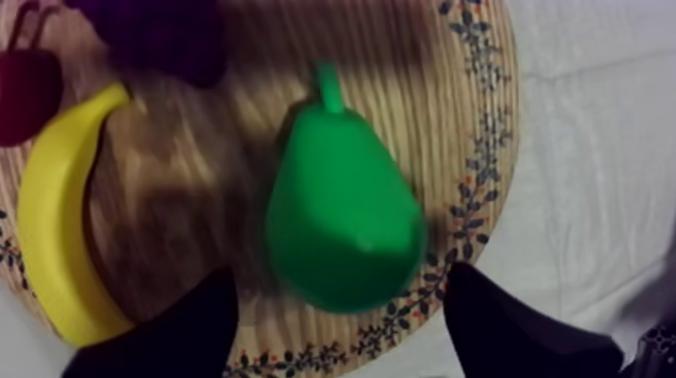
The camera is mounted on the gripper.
the surface at (285, 113) to the surface at (548, 126) straight line: 15 centimetres
the surface at (645, 301) distance to camera: 26 centimetres
the surface at (285, 113) depth from viewpoint: 18 centimetres
viewer distance to the surface at (568, 91): 20 centimetres
